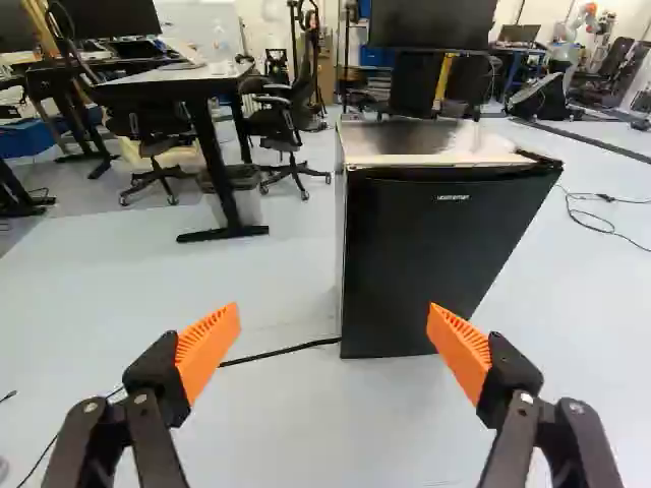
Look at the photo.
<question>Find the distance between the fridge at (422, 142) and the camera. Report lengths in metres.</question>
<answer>0.605 m</answer>
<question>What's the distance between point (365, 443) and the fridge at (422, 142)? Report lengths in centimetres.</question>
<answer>86.8 cm</answer>
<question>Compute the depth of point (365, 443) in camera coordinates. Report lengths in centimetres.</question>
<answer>72.7 cm</answer>
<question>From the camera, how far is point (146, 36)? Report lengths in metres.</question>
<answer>1.441 m</answer>
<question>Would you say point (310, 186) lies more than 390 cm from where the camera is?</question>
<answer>No</answer>
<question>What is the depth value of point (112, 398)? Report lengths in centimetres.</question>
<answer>76.5 cm</answer>
